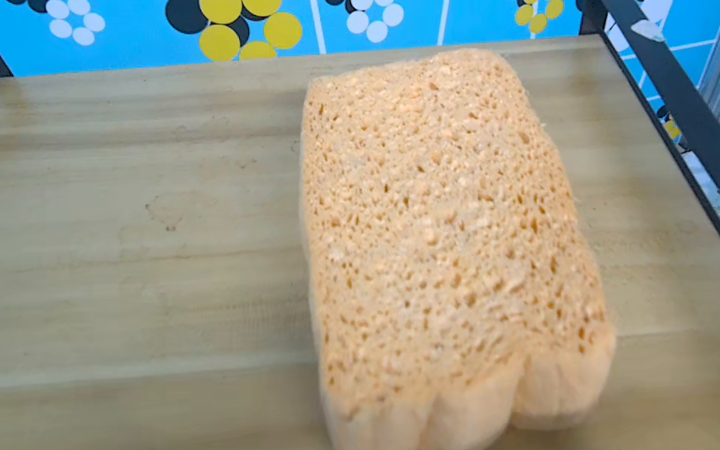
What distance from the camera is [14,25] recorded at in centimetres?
40.9

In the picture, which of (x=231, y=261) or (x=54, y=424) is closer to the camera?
(x=54, y=424)

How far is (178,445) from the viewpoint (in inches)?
5.15

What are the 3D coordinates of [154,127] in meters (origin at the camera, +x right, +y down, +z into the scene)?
(-0.082, -0.038, 0.215)

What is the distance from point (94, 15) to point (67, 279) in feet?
1.061

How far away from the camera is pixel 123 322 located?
155 millimetres

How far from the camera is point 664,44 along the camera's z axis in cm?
17.1

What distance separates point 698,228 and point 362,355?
0.119 m

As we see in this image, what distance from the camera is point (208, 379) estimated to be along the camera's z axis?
0.141m

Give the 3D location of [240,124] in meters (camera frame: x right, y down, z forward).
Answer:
(-0.047, -0.039, 0.210)

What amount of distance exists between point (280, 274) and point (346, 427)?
67 mm

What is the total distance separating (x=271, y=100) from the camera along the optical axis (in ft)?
0.719

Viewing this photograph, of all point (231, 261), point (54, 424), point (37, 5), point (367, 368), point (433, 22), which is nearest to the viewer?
point (367, 368)

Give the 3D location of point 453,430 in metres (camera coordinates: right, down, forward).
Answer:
(0.020, 0.039, 0.103)

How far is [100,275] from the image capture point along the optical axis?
0.168 meters

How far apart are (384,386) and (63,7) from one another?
42.9 centimetres

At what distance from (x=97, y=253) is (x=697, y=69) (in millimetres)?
707

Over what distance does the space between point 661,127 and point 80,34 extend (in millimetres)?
430

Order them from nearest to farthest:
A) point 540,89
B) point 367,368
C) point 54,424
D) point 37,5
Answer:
point 367,368
point 54,424
point 540,89
point 37,5

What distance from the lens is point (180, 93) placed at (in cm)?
23.0

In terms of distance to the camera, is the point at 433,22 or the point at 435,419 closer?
the point at 435,419

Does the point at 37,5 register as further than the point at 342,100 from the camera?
Yes

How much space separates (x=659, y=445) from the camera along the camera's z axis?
0.373ft
